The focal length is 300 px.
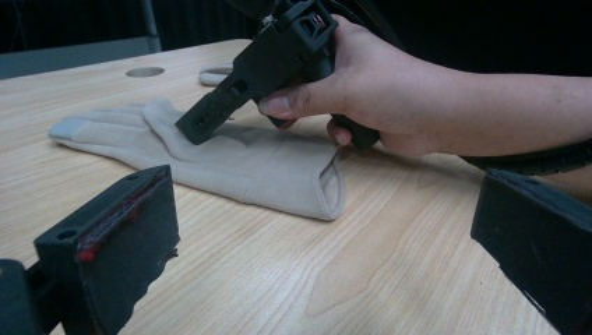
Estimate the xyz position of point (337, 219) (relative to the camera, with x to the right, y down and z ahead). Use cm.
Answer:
(2.6, 3.3, 19.2)

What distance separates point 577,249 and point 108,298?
0.316 feet

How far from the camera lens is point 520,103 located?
179 mm

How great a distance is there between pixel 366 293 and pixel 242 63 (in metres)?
0.145

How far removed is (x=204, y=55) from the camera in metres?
0.506

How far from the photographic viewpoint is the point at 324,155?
0.751 feet

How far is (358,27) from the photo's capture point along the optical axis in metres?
0.206

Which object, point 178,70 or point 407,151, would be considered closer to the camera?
point 407,151

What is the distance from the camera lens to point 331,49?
21.1 centimetres

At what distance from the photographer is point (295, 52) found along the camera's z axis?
179 millimetres

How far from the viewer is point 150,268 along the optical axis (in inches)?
2.99

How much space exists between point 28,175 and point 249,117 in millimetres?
179

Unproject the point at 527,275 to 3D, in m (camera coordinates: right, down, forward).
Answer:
(0.055, 0.026, 0.072)

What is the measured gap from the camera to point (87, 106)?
0.316 meters

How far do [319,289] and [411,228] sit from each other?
0.074 m

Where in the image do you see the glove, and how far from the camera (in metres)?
[231,157], 0.232 metres

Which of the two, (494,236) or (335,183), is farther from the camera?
(335,183)

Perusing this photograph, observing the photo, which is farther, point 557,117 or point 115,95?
point 115,95
